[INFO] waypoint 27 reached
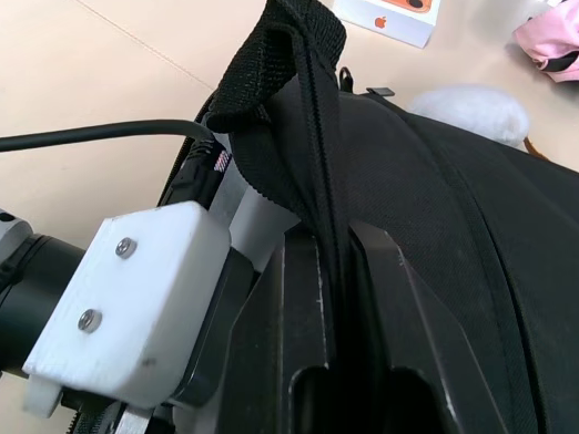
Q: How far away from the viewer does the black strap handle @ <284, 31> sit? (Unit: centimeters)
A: 9.0 cm
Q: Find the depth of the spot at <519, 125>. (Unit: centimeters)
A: 34.5 cm
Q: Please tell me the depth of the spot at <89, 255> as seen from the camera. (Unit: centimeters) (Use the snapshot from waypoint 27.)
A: 11.9 cm
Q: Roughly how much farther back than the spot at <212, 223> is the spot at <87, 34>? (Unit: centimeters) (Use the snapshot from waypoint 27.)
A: 21.0 cm
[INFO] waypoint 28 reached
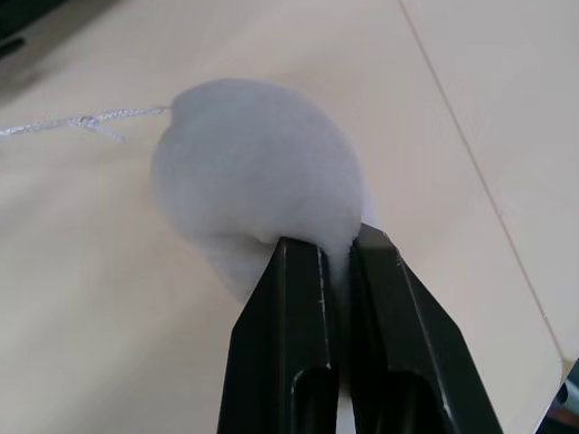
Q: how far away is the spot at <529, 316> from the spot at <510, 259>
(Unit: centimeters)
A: 4.2 cm
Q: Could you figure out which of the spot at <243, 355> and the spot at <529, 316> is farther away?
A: the spot at <529, 316>
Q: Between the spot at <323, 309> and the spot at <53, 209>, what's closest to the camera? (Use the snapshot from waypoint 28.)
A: the spot at <323, 309>
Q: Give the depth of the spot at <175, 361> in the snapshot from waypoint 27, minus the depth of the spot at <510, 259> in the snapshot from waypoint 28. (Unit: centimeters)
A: -16.4 cm
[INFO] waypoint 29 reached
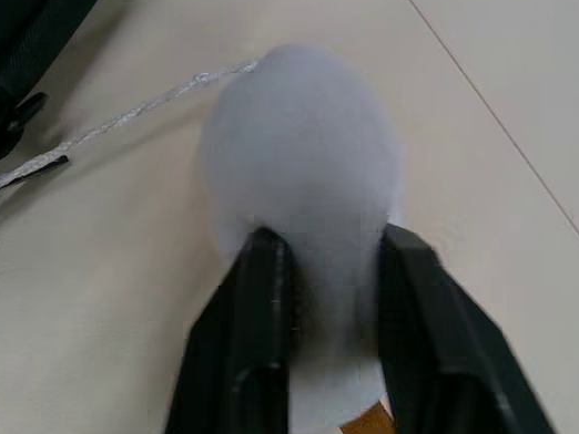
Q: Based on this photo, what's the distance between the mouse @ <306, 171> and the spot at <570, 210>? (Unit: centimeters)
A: 21.1 cm
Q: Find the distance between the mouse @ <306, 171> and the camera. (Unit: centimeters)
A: 8.1 cm
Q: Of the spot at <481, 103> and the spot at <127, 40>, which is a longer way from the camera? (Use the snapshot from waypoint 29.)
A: the spot at <481, 103>
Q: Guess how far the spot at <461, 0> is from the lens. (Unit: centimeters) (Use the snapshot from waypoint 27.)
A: 47.6 cm
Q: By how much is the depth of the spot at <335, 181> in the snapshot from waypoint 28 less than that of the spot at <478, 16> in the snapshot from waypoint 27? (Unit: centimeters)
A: 38.5 cm
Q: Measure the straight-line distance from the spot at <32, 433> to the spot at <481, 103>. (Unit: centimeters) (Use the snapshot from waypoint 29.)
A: 21.2 cm
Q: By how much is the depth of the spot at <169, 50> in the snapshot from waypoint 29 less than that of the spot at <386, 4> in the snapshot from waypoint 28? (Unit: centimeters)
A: 9.6 cm
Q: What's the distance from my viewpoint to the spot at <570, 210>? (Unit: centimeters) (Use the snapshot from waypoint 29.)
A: 23.2 cm
